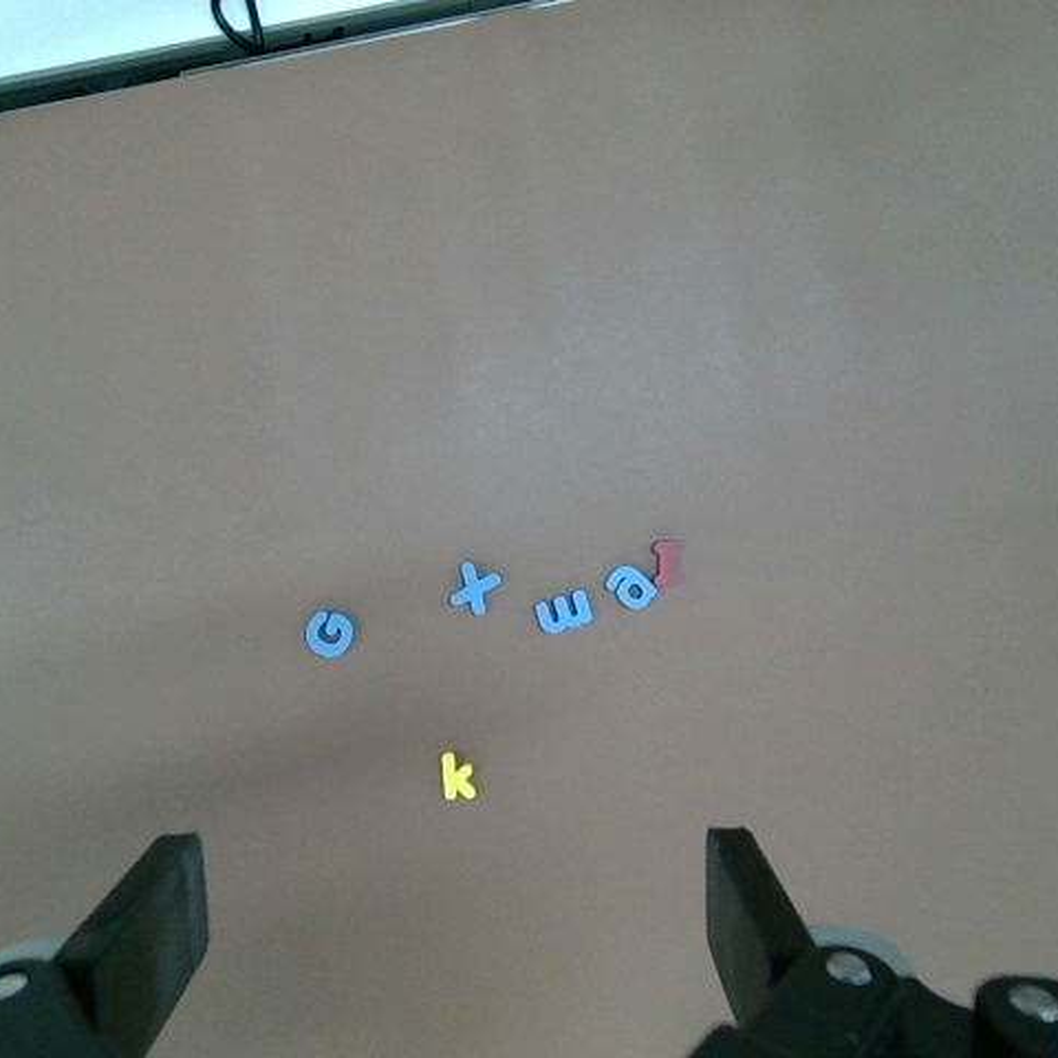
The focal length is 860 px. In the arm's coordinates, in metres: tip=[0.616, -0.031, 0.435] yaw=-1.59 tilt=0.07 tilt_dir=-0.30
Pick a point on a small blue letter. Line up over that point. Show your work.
Small blue letter: pixel (329, 633)
Where the gripper would land: (480, 588)
Gap right in the image ≈ -0.106 m
Gap up in the image ≈ -0.031 m
Image right, in the arm's axes = (cos(yaw), sin(yaw)) = (cos(-1.59), sin(-1.59)) = (-0.019, -1.000)
Image up, in the arm's axes = (-sin(yaw), cos(yaw)) = (1.000, -0.019)
Move = gap right × image right + gap up × image up = -0.106 × (-0.019, -1.000) + (-0.031) × (1.000, -0.019) = (-0.029, 0.107) m
New position = tip + move = (0.616, -0.031) + (-0.029, 0.107) = (0.587, 0.076) m
Length of the move = √((-0.029)² + 0.107²) = 0.111 m
Lined up already (within 0.02 m)? 0.111 ≥ 0.02, so no
